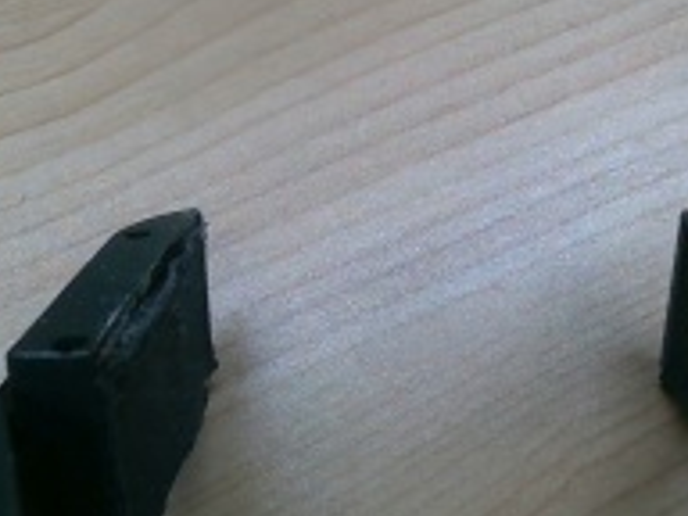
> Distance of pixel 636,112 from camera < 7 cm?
no
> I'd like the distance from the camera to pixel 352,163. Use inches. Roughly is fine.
approximately 5 in
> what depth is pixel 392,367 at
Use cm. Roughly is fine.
approximately 11 cm
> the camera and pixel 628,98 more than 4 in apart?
yes
